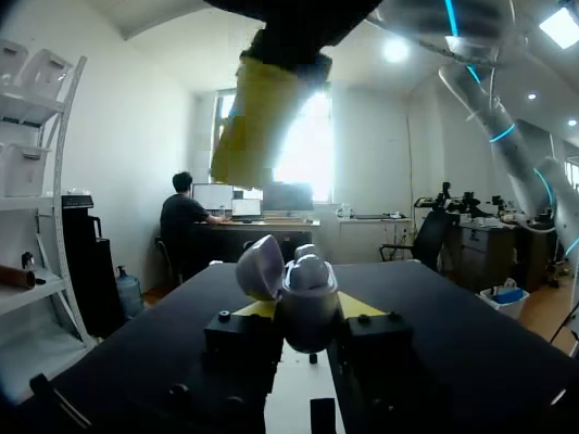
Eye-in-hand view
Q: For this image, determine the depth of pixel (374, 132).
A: 8.9ft
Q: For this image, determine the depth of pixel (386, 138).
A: 8.9ft
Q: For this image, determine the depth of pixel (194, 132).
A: 9.9ft
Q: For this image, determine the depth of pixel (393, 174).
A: 8.9ft
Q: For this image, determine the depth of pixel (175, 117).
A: 8.2ft
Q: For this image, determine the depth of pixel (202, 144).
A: 9.9ft
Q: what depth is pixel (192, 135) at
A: 9.7ft
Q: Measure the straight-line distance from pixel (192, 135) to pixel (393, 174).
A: 9.3ft
